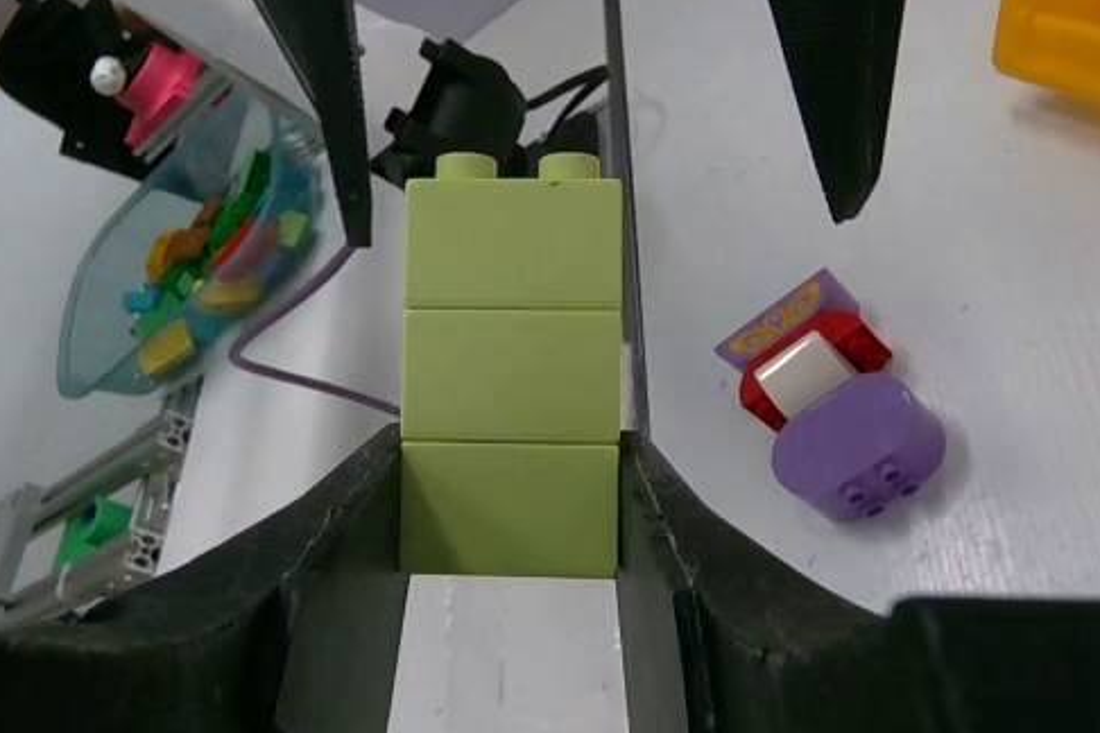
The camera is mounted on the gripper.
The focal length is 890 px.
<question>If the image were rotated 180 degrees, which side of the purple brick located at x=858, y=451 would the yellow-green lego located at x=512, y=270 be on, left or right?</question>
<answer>right</answer>
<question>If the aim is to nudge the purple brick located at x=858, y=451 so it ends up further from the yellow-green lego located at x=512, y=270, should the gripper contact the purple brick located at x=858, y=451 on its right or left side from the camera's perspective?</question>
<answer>left</answer>
